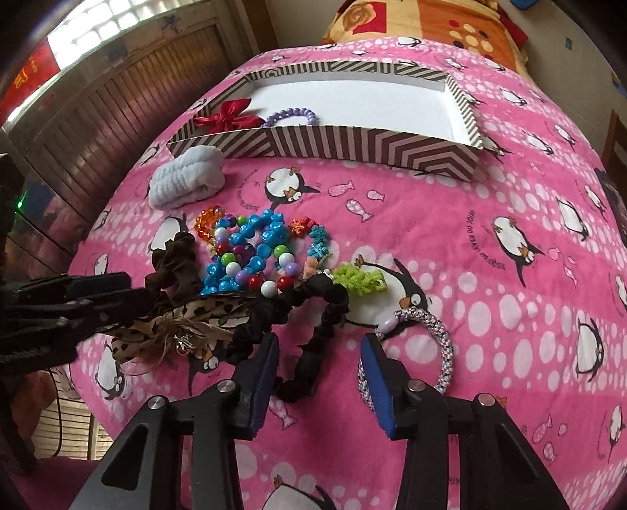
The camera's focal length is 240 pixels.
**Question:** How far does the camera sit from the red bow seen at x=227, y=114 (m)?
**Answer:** About 0.243 meters from the camera.

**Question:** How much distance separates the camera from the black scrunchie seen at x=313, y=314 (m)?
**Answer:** Somewhere near 0.142 meters.

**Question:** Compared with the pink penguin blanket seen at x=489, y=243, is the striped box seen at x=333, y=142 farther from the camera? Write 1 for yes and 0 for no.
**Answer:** 1

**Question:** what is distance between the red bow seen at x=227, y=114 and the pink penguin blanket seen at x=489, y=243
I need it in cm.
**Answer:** approx 31.8 centimeters

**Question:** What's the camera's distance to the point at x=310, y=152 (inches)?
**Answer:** Estimated at 7.6 inches.

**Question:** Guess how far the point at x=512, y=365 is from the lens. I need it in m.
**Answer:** The camera is 0.104 meters from the point at x=512, y=365.

